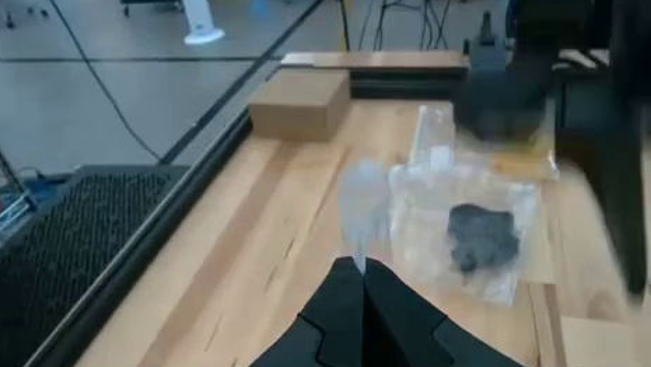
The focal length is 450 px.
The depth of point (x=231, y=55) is 124.2 inches.
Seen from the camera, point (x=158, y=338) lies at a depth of 14.2 inches.
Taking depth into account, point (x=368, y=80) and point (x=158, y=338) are 18.6 inches apart.
